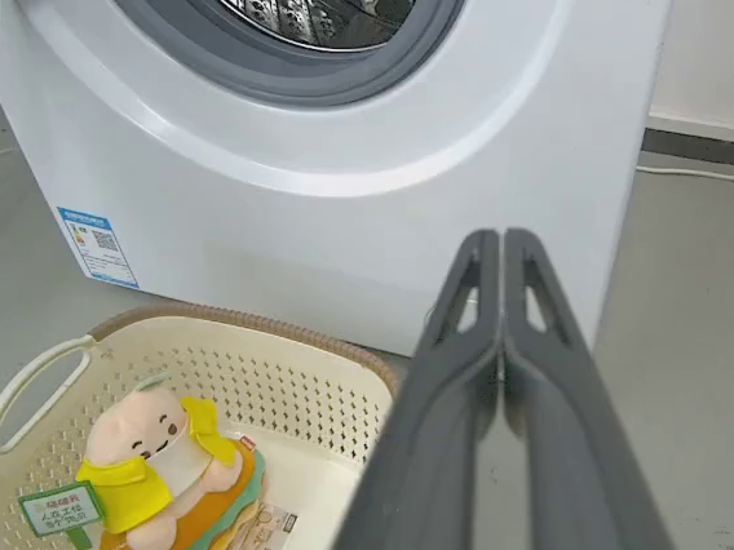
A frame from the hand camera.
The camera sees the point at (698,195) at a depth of 90.7 centimeters.
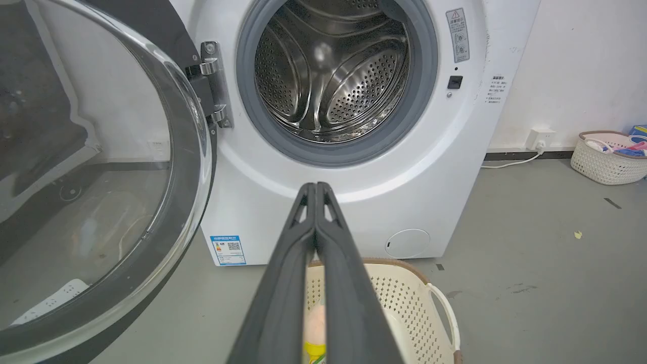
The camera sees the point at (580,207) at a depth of 85.2 centimeters.
